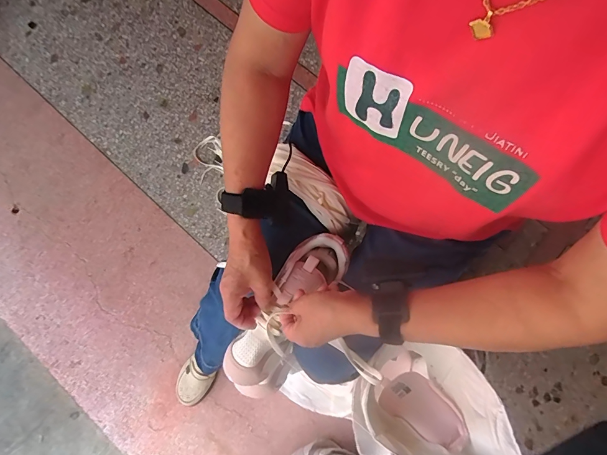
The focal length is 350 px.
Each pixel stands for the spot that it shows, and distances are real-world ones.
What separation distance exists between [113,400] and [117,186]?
592mm

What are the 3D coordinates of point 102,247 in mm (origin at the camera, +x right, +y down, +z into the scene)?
(-578, 58, 1004)

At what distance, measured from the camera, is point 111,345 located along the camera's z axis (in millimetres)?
947

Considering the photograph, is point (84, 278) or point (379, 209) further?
point (84, 278)

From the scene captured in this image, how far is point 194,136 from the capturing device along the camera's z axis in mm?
1058

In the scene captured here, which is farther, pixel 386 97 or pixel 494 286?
pixel 494 286

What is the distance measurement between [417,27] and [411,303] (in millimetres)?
241

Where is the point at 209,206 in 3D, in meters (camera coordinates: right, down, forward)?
(-0.270, -0.061, 1.002)

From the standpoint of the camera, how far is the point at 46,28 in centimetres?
126.0

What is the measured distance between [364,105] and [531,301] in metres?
0.22

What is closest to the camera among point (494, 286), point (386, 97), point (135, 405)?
point (386, 97)

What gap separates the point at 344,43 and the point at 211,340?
572 millimetres

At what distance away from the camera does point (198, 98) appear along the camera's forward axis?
3.606 ft

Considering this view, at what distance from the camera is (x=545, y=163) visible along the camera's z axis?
22.9cm

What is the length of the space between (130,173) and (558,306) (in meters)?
1.07

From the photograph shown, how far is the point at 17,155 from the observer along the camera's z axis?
3.545 ft

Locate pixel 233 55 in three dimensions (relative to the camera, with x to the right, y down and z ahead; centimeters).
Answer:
(-7.4, -18.3, 37.0)

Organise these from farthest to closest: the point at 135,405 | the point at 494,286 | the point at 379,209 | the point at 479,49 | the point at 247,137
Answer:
the point at 135,405 → the point at 379,209 → the point at 247,137 → the point at 494,286 → the point at 479,49

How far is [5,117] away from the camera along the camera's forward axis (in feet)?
3.73

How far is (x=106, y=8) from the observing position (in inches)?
49.37

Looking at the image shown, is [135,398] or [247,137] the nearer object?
[247,137]

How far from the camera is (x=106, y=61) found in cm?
117.1

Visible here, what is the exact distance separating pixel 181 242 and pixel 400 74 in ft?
2.79
